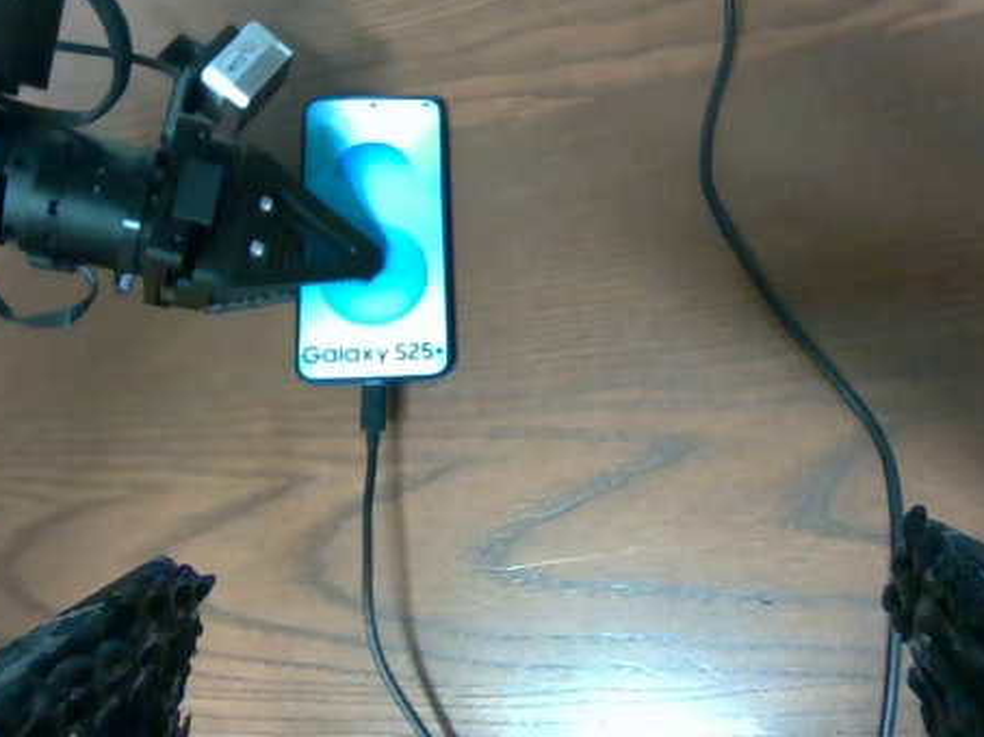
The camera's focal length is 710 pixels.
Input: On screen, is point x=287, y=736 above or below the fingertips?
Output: Below.
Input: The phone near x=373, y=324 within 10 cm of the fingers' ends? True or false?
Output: False.
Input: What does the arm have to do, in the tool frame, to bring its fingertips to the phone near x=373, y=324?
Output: 7.4 cm to the left, then 6.6 cm down, then 25.1 cm forward.
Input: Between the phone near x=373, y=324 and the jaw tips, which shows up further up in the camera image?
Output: The phone near x=373, y=324.
